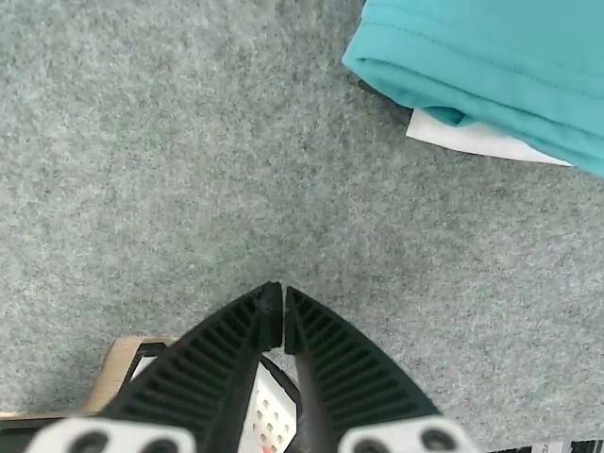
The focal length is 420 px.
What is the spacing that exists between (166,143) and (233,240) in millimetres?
59

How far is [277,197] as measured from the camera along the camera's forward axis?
219mm

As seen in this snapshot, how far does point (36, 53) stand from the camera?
0.638ft

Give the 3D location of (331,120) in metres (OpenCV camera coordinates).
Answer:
(0.010, -0.052, 0.207)

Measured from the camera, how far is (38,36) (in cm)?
19.2

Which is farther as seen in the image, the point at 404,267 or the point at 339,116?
the point at 404,267

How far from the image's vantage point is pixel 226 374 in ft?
0.312

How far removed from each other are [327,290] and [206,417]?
0.518 ft

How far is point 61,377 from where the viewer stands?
25.5cm

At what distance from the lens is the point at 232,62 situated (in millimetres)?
197

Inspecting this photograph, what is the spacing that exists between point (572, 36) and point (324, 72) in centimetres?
10.0

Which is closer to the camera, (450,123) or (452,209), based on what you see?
(450,123)

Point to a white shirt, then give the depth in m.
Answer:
(472, 139), 0.186 m

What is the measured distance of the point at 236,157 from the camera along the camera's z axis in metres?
0.212

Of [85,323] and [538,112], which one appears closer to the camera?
[538,112]

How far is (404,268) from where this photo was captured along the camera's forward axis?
0.769 feet

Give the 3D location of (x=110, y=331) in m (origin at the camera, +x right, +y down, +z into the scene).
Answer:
(-0.115, 0.060, 0.245)

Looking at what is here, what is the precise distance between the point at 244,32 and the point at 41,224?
14.4 centimetres
